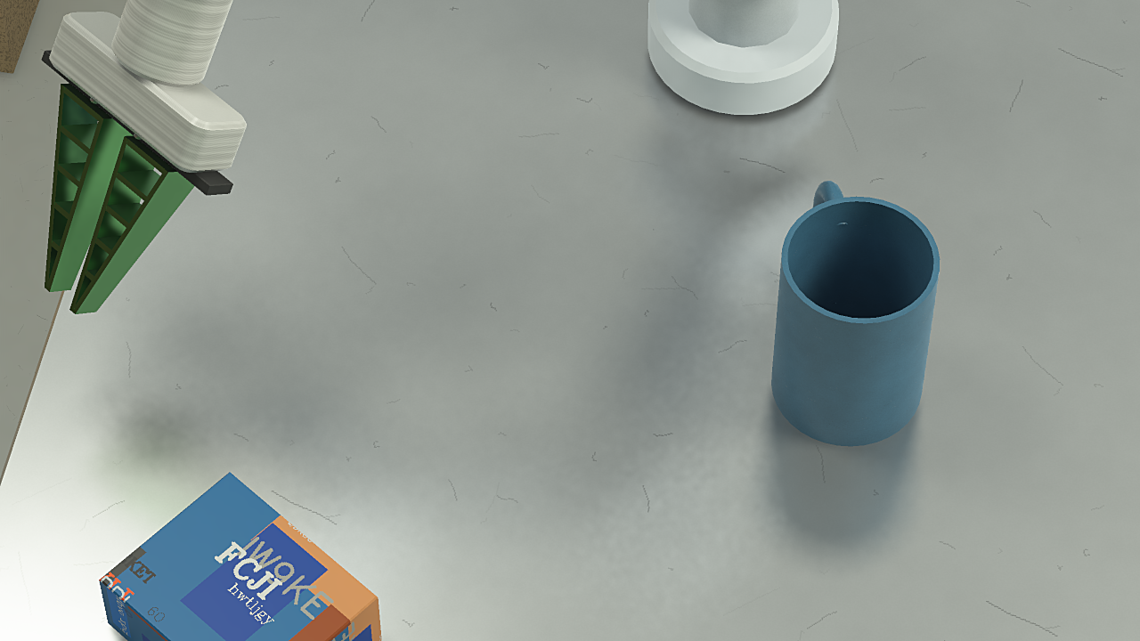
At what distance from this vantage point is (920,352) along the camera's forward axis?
1.74 m

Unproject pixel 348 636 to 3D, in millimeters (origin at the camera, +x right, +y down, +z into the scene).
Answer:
(-106, 151, 1680)

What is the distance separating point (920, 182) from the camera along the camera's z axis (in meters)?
1.88

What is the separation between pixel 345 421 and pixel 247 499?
95mm

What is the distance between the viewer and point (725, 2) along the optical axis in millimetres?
1863

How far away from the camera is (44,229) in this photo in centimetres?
285.2

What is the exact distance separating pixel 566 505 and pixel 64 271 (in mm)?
275

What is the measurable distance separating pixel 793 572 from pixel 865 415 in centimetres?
8.9

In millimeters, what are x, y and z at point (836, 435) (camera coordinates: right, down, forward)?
(135, 58, 1773)

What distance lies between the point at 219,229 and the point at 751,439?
30.8 centimetres

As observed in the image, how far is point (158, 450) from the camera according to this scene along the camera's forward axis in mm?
1778

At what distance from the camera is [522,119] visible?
1904 millimetres

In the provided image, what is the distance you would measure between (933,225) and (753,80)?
4.89 inches

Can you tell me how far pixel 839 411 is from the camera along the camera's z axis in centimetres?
175.6

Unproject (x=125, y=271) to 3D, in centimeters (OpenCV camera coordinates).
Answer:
(-21.7, -2.4, 171.5)

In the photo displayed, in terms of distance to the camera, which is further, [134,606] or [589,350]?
[589,350]

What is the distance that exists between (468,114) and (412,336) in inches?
5.93

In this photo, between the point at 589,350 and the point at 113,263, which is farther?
the point at 589,350

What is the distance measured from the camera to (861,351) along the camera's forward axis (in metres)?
1.71

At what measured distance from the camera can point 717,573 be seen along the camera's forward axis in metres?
1.74
